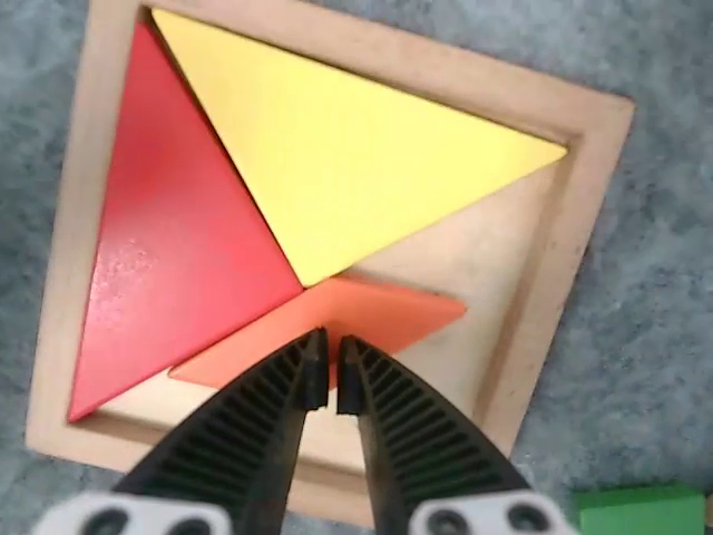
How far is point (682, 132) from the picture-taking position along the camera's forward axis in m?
0.125

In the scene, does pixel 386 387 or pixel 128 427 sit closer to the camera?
pixel 386 387

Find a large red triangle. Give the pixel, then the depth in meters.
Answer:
(167, 268), 0.121 meters

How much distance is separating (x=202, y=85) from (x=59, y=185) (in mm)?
46

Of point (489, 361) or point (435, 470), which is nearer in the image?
point (435, 470)

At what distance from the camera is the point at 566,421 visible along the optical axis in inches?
5.57

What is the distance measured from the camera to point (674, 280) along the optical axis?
0.437 ft

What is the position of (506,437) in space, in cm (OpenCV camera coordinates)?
(4.0, 4.5, 13.1)

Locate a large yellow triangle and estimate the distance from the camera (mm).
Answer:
[334, 167], 117 mm

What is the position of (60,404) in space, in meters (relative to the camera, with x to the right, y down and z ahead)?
(-0.073, 0.036, 0.127)

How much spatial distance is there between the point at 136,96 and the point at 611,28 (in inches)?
4.37

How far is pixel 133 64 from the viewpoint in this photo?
11.2cm

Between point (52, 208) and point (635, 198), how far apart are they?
5.75 inches

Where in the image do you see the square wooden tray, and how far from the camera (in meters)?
[569,234], 0.121 meters

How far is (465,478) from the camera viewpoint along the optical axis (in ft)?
0.265

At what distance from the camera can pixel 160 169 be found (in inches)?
4.58

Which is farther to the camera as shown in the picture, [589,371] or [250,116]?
[589,371]

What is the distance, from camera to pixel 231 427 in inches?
3.58

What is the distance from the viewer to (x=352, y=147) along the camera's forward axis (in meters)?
0.116

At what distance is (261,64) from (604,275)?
0.328 feet

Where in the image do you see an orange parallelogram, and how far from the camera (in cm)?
(380, 317), 12.7 cm
